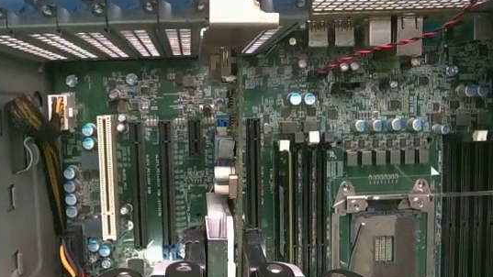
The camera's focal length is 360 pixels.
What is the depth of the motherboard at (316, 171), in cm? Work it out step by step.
Real span ≈ 29.7 cm
Edge pixels: (64, 171), (479, 171)
Span in the image = 479 - 64 = 415 px
Distance from the camera = focal length * real span / span in the image = 360 * 29.7 / 415 = 25.8 cm
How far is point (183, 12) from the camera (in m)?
0.145
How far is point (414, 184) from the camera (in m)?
0.261
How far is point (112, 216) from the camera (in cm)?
24.5
